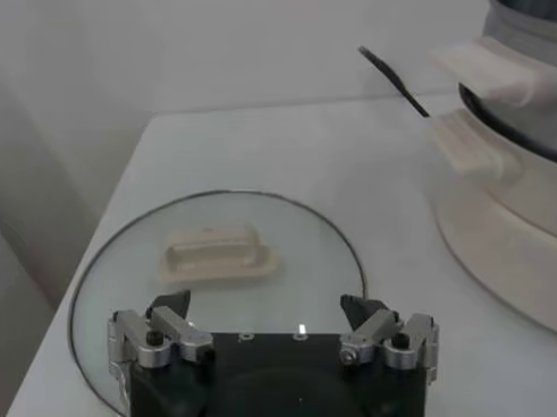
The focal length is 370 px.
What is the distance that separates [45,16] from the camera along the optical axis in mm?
534

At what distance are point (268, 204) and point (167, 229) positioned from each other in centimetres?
12.1

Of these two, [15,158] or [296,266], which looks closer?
[296,266]

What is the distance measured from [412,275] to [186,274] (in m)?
0.216

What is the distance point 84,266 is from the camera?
374 mm

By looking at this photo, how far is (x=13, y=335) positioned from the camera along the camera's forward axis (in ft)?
2.090

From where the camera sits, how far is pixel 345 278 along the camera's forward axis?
1.202 feet

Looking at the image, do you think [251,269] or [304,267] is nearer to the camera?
[251,269]

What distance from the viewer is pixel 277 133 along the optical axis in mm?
587

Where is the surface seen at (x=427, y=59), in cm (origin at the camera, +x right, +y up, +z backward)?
(24.4, 24.6, -63.6)

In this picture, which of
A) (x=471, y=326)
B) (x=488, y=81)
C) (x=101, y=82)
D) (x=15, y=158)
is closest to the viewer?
(x=488, y=81)

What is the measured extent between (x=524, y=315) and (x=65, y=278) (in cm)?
96.1

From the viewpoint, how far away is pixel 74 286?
35.6 cm

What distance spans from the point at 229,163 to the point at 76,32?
32.4 cm

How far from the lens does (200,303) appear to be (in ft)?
1.117

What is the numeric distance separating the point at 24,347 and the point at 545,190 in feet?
2.691

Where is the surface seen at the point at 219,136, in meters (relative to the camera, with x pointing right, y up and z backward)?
(-0.093, 0.113, -0.581)

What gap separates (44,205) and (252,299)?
637 millimetres

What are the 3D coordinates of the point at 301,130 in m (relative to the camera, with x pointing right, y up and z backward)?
(0.034, 0.122, -0.592)

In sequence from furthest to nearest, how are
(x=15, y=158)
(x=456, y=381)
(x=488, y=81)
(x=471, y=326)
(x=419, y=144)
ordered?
(x=15, y=158) → (x=419, y=144) → (x=471, y=326) → (x=456, y=381) → (x=488, y=81)

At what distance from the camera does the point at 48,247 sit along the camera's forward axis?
841mm

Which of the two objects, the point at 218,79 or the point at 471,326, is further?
the point at 218,79

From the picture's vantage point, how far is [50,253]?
85.7 cm
